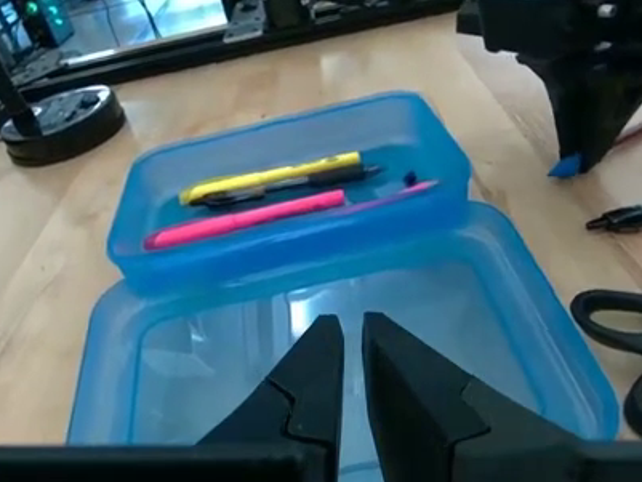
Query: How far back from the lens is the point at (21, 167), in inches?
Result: 20.6 in
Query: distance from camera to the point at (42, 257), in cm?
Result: 38.3 cm
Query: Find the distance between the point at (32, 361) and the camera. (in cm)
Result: 29.7 cm
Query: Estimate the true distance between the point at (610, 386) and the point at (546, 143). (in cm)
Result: 21.2 cm
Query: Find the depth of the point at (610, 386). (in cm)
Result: 20.1 cm
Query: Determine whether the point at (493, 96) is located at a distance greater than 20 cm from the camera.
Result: yes
